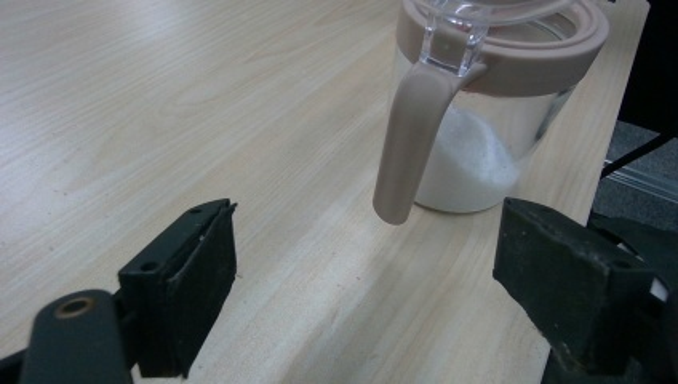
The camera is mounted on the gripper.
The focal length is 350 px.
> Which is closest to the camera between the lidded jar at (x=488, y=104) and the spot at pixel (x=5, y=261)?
the lidded jar at (x=488, y=104)
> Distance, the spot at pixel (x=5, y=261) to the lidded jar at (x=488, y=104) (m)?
0.22 m
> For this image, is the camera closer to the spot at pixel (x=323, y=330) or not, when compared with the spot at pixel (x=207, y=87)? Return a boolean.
true
